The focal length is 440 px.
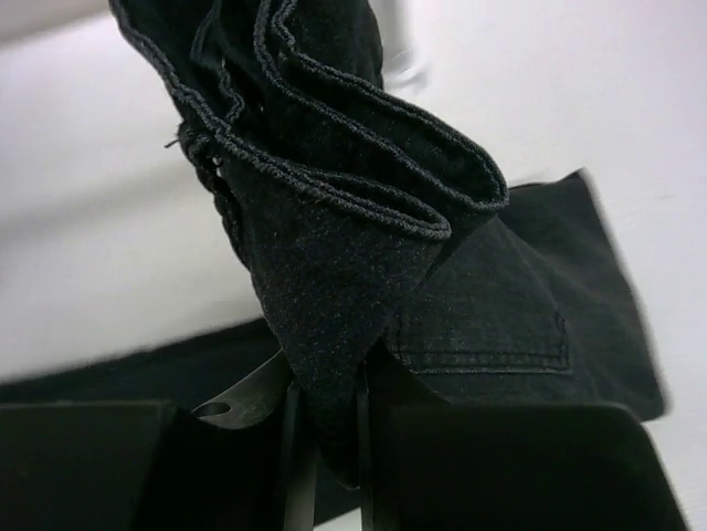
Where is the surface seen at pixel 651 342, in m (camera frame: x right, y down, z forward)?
(0.235, 0.059, 0.341)

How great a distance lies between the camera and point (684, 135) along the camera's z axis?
0.38 m

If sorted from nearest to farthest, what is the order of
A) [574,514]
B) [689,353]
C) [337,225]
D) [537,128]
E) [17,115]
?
[574,514] → [337,225] → [689,353] → [537,128] → [17,115]

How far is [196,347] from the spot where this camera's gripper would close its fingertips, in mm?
271

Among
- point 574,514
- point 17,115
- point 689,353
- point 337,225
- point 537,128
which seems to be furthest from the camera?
point 17,115

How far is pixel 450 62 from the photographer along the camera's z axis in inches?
17.11

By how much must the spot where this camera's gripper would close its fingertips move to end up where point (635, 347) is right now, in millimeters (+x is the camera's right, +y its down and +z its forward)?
(228, 44, 192)

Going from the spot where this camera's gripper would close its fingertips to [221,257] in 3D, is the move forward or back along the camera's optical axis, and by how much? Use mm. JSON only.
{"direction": "forward", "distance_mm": 259}

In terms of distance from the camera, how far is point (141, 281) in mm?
411

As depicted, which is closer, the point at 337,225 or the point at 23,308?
the point at 337,225

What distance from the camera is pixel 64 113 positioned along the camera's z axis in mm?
483

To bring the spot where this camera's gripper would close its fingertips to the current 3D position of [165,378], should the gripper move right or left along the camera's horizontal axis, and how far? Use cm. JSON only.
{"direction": "left", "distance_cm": 16.0}

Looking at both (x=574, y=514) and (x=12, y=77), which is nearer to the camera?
(x=574, y=514)

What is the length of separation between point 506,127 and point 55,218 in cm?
46.3

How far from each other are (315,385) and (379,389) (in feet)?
0.06

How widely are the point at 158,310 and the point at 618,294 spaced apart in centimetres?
40.2

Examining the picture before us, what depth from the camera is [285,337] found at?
0.10 m

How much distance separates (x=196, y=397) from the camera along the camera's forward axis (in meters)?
0.36

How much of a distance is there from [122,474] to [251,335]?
14.08 inches

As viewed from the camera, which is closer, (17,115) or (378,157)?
(378,157)

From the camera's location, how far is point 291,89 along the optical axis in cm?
9.7

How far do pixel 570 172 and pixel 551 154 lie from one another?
0.93 inches

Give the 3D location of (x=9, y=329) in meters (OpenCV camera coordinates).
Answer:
(-0.337, 0.059, 0.413)

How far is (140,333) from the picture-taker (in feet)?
1.30

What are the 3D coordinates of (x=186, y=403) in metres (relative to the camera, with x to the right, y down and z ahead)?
(-0.144, 0.114, 0.363)

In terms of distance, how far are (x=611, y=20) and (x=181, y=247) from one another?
1.571 feet

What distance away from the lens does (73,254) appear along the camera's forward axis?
428mm
